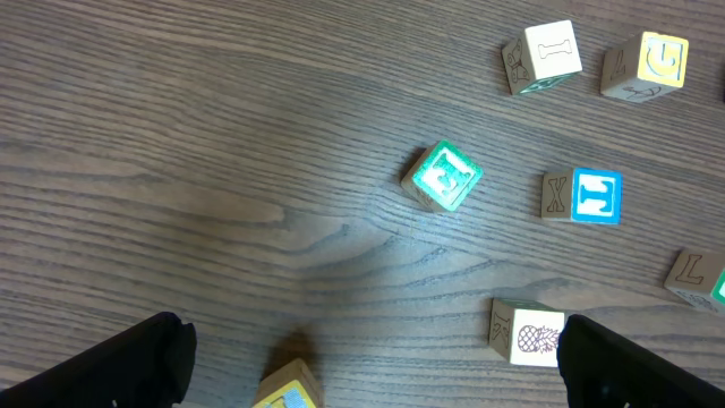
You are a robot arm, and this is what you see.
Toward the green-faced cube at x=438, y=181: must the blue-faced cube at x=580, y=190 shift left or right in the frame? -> Left.
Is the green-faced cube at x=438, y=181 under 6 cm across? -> Yes.
